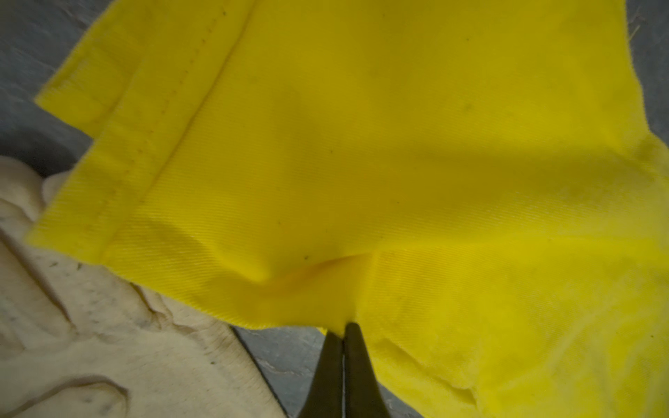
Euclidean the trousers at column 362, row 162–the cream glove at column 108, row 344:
14.8 centimetres
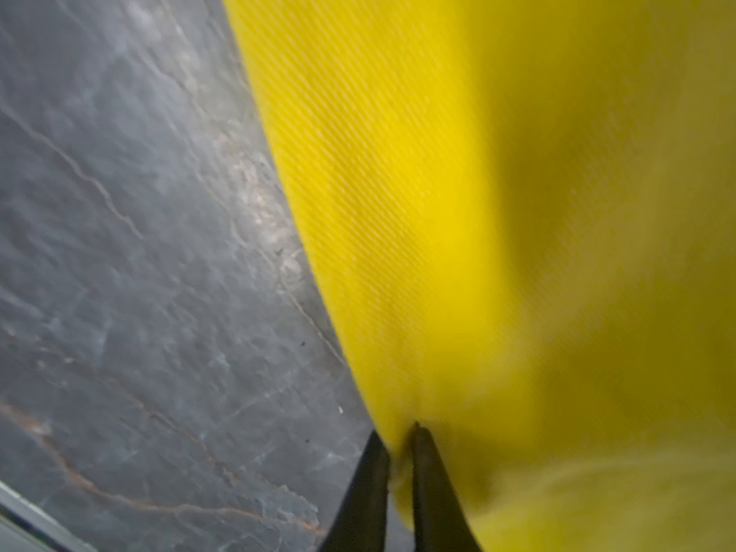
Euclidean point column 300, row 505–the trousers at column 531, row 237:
12.2 centimetres
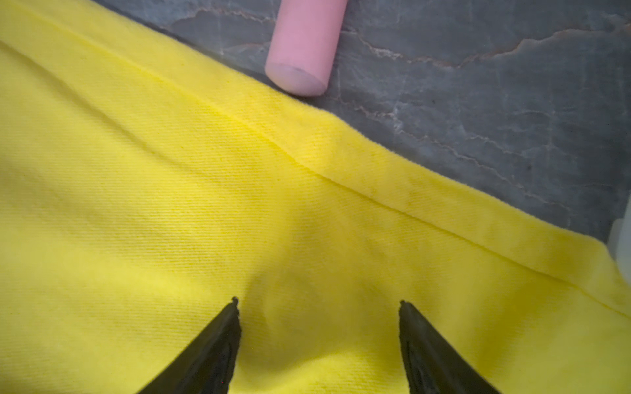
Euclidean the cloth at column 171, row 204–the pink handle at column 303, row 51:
8.1 centimetres
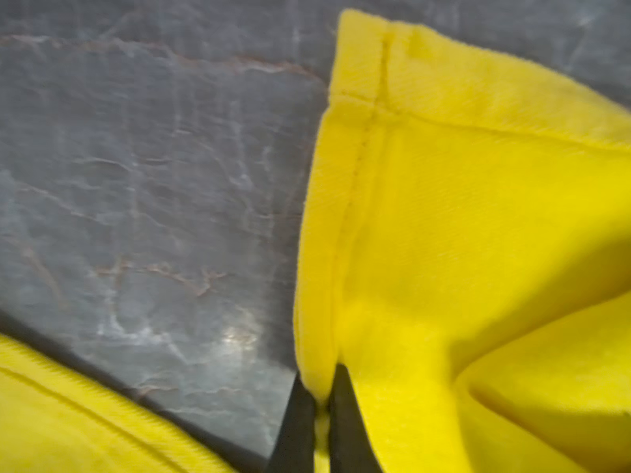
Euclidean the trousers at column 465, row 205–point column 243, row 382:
9.8 centimetres
